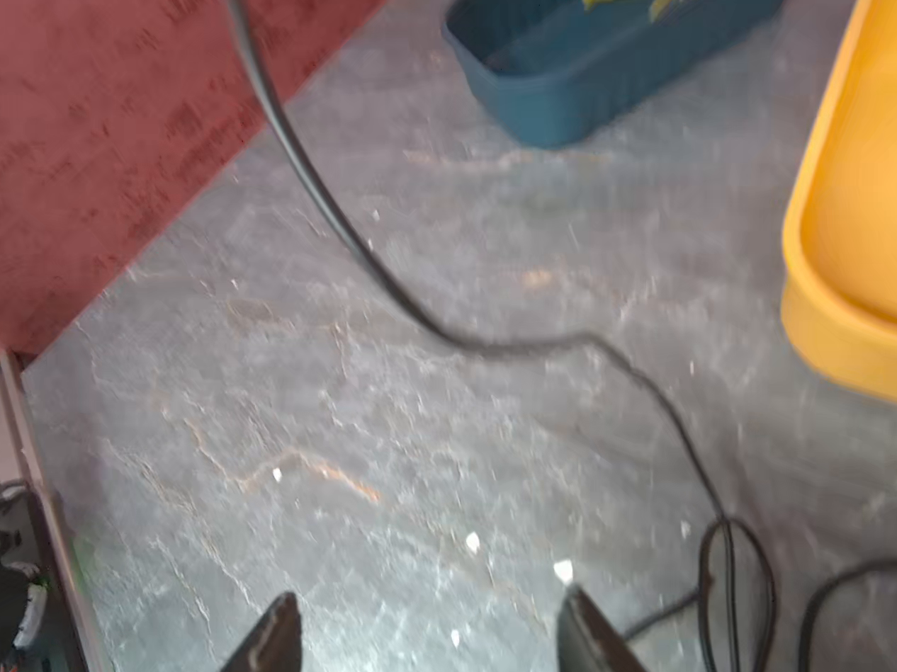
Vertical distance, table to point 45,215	0.061m
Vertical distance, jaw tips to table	0.166m
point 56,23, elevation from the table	0.160m
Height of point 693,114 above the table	0.000m
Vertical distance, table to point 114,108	0.085m
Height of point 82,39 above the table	0.141m
